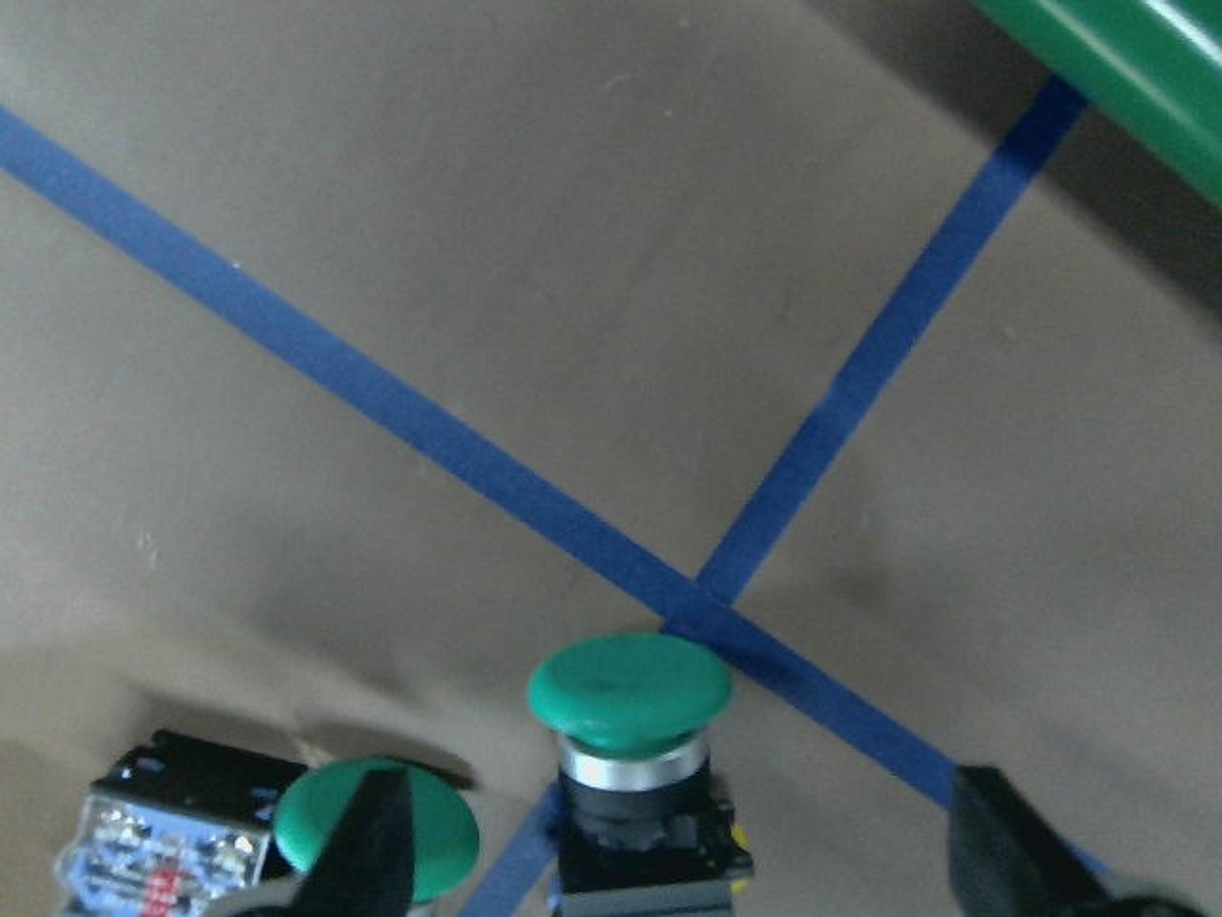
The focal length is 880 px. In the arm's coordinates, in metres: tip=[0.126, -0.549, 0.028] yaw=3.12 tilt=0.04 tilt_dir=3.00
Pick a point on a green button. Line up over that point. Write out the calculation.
Green button: at (631, 692)
Spot straight below the gripper: (683, 776)
Error right in the picture ≈ -0.010 m
Error up in the picture ≈ 0.016 m
Picture right, in the arm's axes = (cos(yaw), sin(yaw)) = (cos(3.12), sin(3.12)) = (-1.000, 0.022)
Picture up, in the arm's axes = (-sin(yaw), cos(yaw)) = (-0.022, -1.000)
Move = error right * picture right + error up * picture up = -0.010 * (-1.000, 0.022) + 0.016 * (-0.022, -1.000) = (0.010, -0.016) m
New position = tip + move = (0.126, -0.549) + (0.010, -0.016) = (0.136, -0.565) m
Length of the move = sqrt(0.010^2 + (-0.016)^2) = 0.019 m
Lined up to begin with (within 0.02 m)? 0.019 < 0.02, so yes
